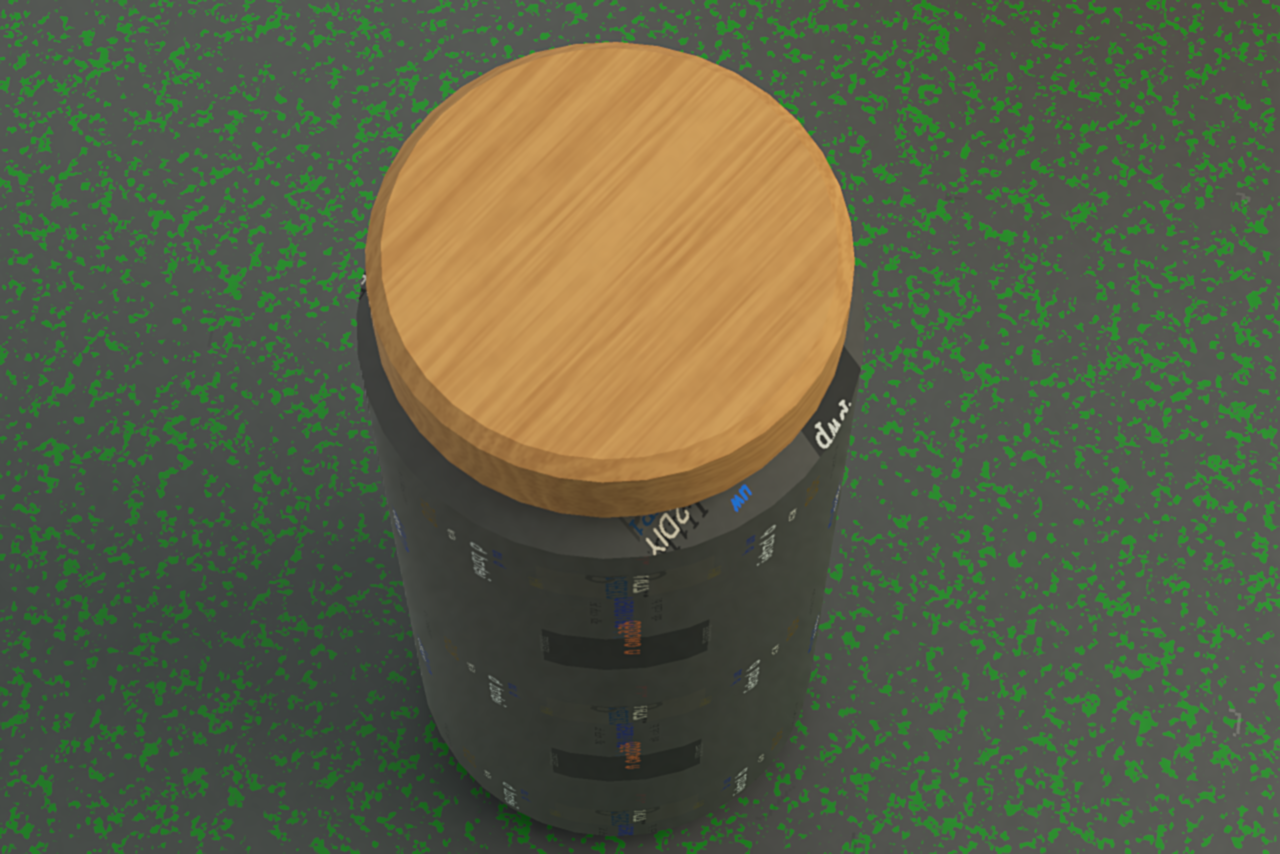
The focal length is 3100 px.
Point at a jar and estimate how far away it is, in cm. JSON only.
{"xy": [612, 424], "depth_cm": 35.2}
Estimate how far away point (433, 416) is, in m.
0.356
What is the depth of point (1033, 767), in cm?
49.0
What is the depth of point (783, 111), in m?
0.370
